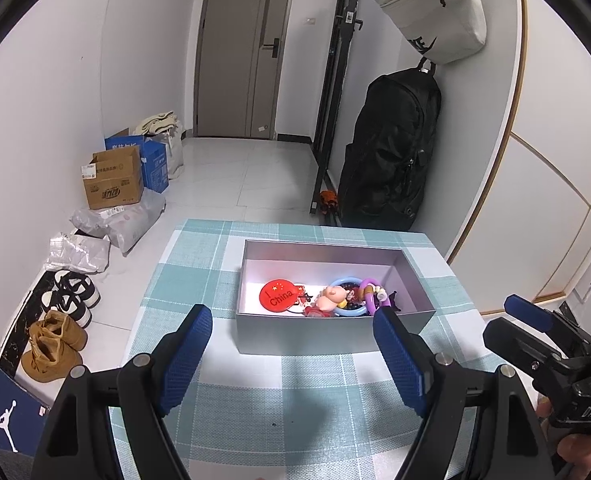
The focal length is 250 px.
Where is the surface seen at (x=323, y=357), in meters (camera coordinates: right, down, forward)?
(0.028, 0.113, 0.218)

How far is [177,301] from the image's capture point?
0.243 metres

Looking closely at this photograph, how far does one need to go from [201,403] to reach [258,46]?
8.355 feet

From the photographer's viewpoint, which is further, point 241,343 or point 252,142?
point 252,142

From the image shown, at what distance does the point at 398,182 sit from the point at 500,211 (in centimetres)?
25.5

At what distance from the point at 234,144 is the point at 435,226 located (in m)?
2.033

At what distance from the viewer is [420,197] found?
1.770ft

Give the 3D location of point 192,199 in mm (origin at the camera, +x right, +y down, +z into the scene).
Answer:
(-557, -224, 1249)

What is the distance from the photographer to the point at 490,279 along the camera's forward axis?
55.2cm

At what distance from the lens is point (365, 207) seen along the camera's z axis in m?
0.585

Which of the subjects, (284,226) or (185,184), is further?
(185,184)

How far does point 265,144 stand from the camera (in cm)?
222.2

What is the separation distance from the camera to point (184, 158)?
172.0cm

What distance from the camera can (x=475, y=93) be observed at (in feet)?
1.092

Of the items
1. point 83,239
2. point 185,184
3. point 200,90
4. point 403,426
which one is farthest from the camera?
point 200,90

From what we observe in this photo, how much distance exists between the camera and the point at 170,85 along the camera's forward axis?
5.167 ft

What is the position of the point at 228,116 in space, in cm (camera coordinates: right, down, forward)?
(-66.2, -124.1, 219.8)

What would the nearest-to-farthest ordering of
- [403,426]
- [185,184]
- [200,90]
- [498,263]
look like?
[403,426] → [498,263] → [185,184] → [200,90]

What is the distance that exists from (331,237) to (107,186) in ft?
3.215

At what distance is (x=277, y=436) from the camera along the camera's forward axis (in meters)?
0.148

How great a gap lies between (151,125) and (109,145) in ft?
0.895

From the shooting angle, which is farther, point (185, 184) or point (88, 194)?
point (185, 184)

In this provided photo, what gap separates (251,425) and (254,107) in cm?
250.6
